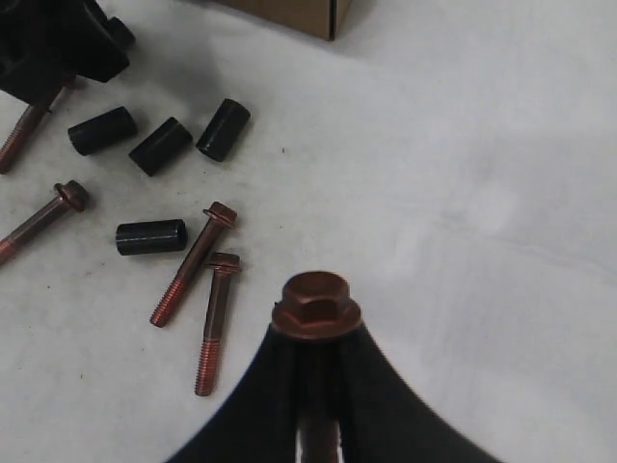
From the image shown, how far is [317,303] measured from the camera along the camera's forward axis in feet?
0.331

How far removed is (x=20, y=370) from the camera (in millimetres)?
252

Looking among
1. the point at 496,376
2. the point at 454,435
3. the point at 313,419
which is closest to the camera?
the point at 454,435

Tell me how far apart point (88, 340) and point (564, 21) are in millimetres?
322

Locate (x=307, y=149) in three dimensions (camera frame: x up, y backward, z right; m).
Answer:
(0.035, -0.270, -0.003)

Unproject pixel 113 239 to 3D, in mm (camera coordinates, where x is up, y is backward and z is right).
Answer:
(-16, -263, -110)

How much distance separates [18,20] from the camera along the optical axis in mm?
192

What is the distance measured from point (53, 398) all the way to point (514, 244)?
0.257m

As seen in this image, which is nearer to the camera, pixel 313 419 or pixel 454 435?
pixel 454 435

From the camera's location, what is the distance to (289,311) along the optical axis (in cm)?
10.5

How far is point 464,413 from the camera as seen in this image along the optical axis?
0.244 m

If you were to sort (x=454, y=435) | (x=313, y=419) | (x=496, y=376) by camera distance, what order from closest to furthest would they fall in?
(x=454, y=435), (x=313, y=419), (x=496, y=376)

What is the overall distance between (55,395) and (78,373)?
1.6 cm

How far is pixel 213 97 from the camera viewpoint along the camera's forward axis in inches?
10.85

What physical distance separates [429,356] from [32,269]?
8.60 inches

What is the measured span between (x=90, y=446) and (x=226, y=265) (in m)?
0.114

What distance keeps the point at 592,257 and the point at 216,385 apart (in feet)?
0.690

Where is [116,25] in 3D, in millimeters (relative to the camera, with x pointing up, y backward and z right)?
(108, -280, -115)

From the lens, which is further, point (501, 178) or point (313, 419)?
point (501, 178)

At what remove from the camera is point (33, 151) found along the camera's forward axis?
0.893ft

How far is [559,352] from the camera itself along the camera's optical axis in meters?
0.248

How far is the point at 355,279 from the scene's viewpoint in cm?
25.7
